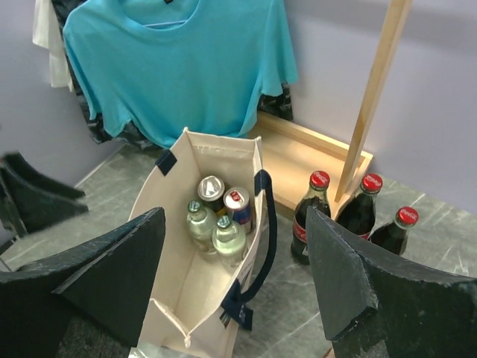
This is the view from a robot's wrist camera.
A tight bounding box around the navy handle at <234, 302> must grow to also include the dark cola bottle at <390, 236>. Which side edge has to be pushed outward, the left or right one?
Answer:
right
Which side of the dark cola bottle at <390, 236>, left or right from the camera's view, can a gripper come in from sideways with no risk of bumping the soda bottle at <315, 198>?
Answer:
right
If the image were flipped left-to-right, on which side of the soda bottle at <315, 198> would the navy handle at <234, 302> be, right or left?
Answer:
right
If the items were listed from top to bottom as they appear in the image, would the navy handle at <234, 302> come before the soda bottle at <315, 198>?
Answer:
no
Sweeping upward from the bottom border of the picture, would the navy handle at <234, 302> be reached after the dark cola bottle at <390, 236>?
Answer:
no
